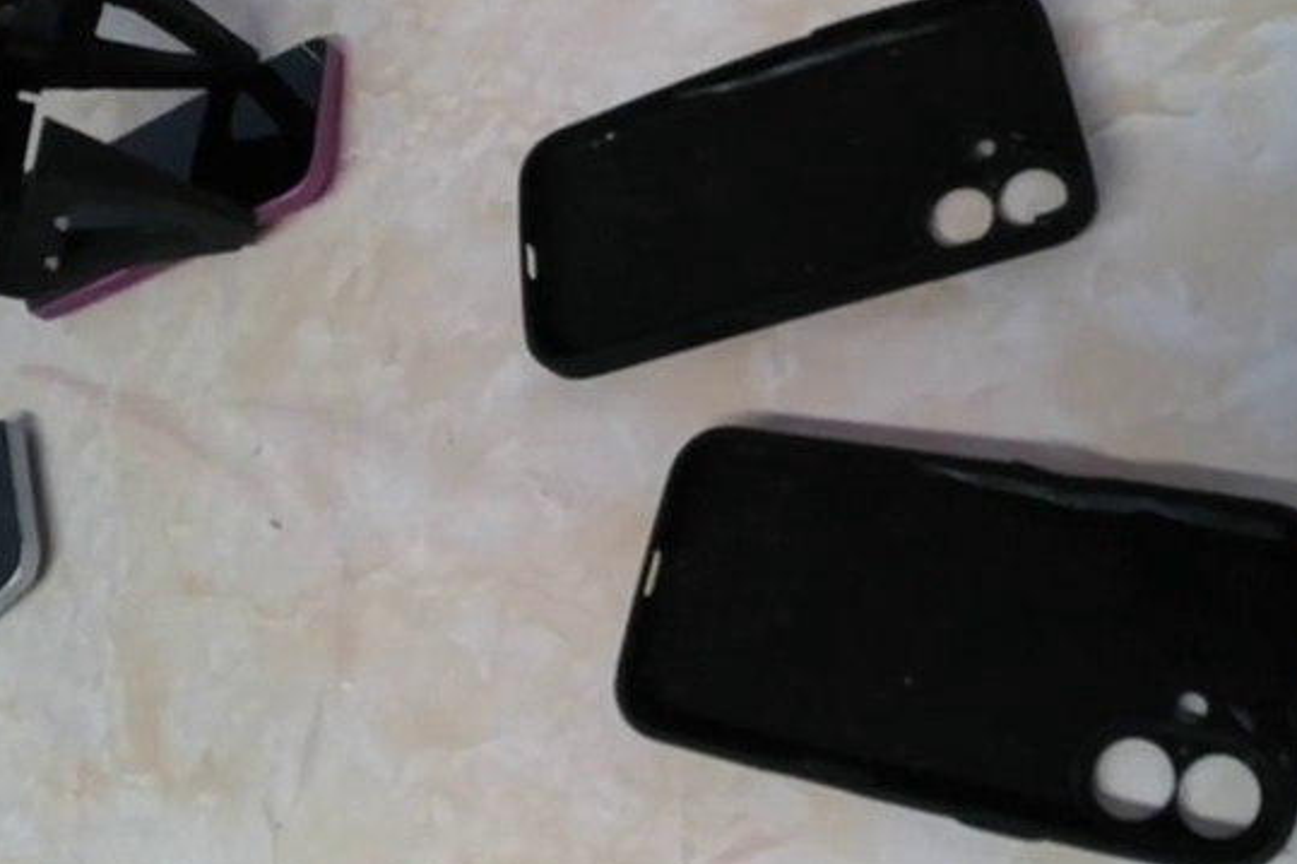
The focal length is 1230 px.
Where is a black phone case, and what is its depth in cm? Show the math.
Position in the image: (930, 631)
Opposite edges: (946, 814), (1008, 465)
Apparent size = sqrt((1008 - 946)^2 + (814 - 465)^2) = 354 px
Actual size: about 7.6 cm
Depth = focal length * actual size / apparent size = 1230 * 7.6 / 354 = 26.4 cm
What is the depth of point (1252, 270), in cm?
26.1
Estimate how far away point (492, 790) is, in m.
0.298
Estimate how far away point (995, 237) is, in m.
0.285
